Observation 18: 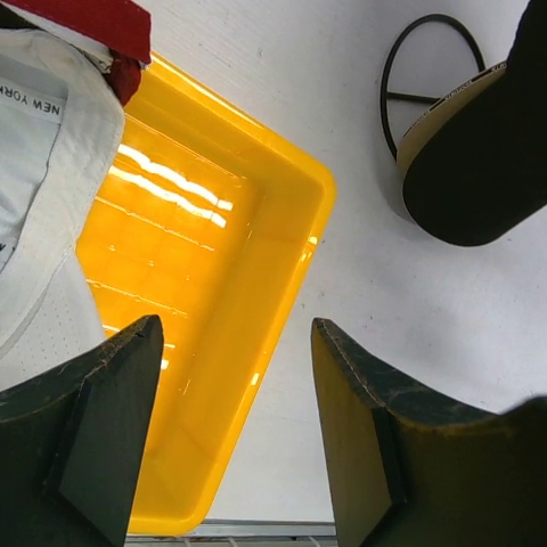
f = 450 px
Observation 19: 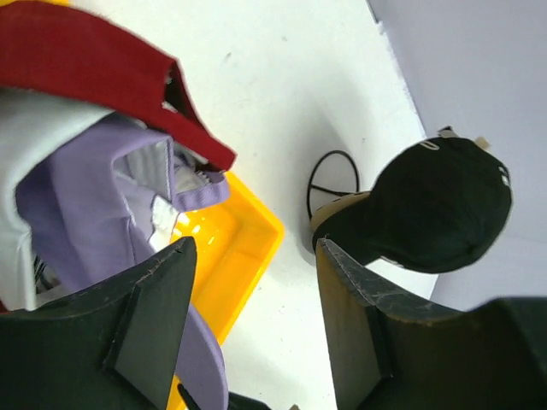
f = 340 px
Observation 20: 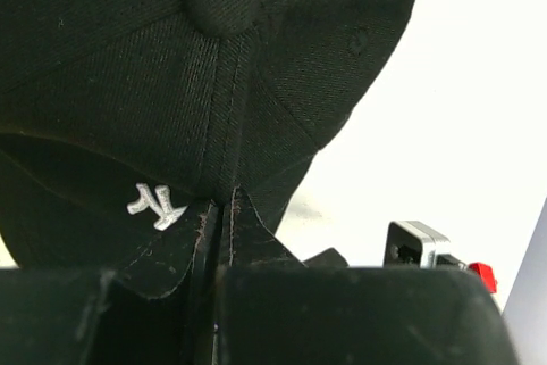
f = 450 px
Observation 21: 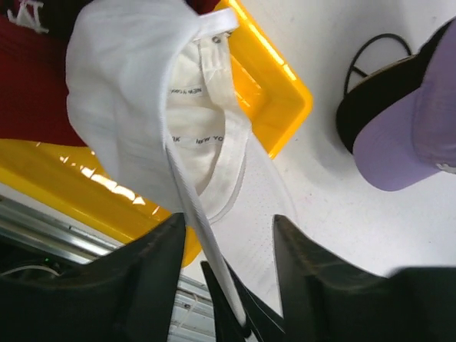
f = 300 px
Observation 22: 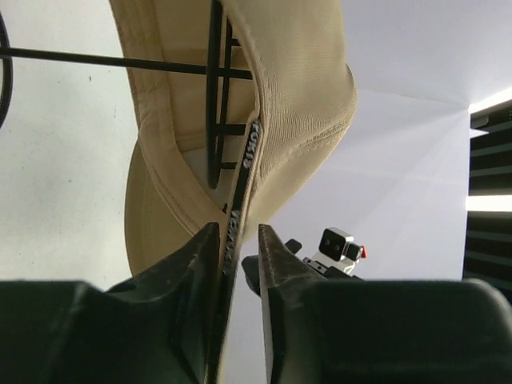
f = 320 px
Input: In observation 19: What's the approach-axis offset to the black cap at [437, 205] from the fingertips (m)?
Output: Approx. 0.160 m.
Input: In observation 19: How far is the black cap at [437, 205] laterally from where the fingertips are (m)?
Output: 0.196 m right.
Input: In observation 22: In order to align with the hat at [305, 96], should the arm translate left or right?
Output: Right.
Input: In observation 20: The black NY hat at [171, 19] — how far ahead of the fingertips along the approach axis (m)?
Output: Approx. 0.030 m.
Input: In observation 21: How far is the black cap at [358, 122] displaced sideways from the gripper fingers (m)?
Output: 0.162 m right.
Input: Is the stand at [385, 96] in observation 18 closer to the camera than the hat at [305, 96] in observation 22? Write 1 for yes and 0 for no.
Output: 0
